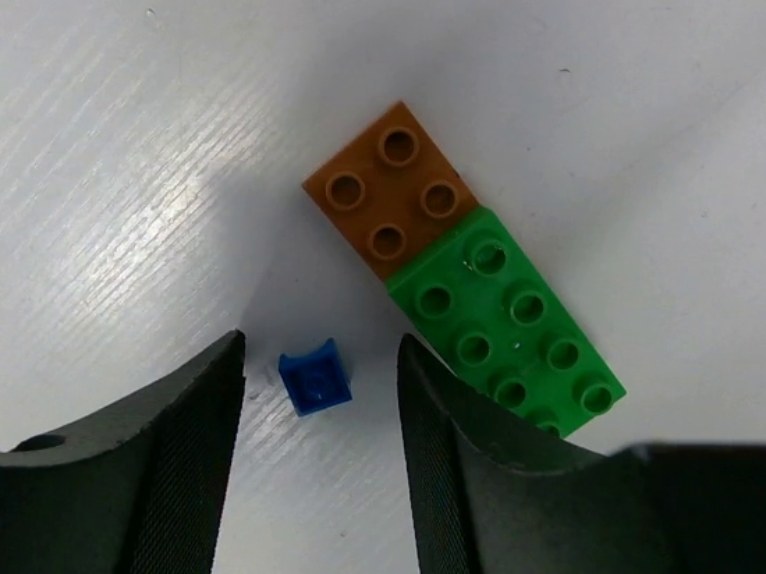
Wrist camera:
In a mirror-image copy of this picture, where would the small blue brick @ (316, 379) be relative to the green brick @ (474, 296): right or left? right
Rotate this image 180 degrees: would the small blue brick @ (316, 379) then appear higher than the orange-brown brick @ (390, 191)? yes
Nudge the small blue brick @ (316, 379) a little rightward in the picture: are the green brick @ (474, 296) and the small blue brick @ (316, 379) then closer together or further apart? closer together
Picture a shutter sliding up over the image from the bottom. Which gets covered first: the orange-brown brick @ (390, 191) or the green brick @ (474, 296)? the green brick
